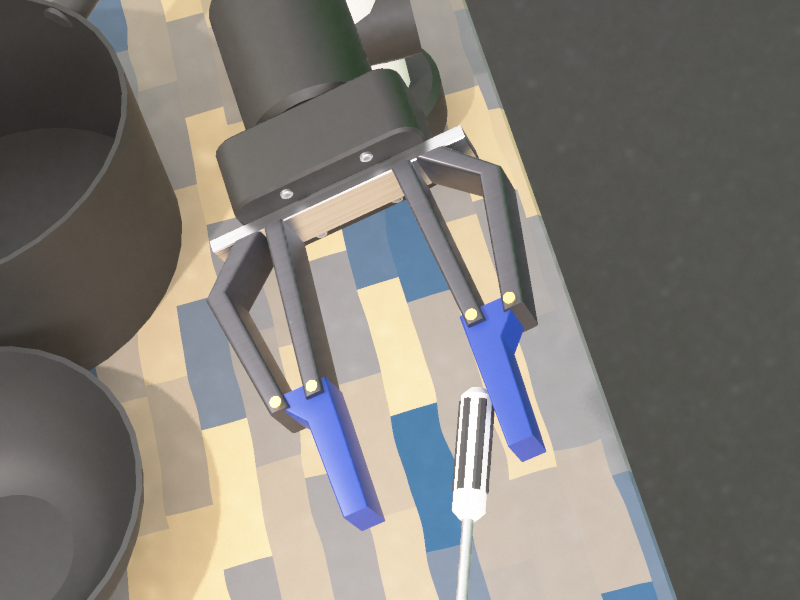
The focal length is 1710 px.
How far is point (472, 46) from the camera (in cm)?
103.0
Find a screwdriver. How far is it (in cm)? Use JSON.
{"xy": [471, 472], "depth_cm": 60.7}
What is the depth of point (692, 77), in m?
1.820
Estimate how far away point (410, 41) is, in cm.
91.2
